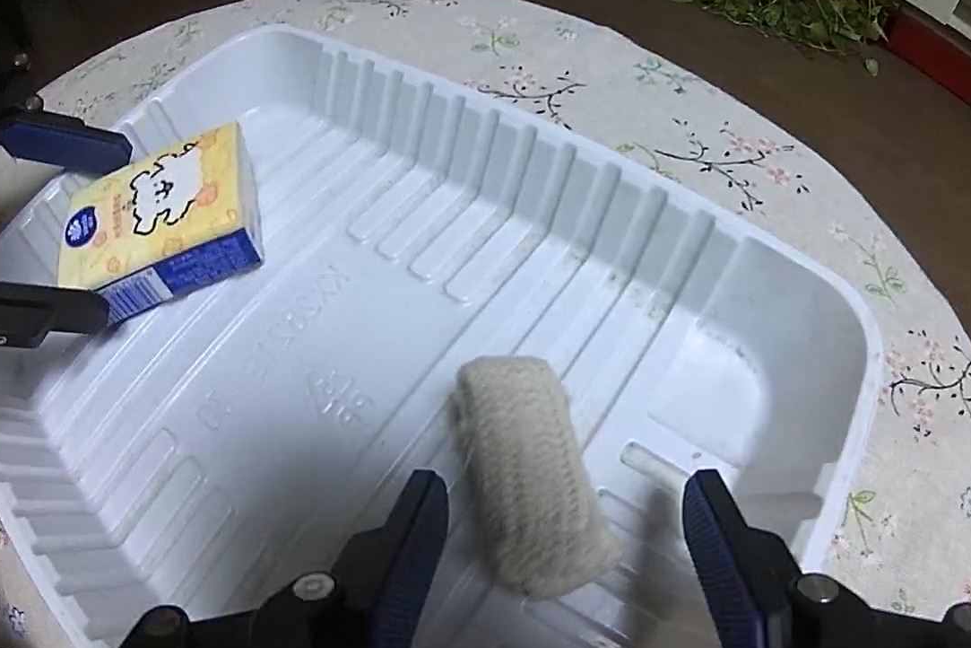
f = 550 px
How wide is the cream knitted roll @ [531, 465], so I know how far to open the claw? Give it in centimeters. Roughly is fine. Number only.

3

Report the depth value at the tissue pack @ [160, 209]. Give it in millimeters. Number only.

136

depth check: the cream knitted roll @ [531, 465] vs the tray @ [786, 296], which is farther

tray

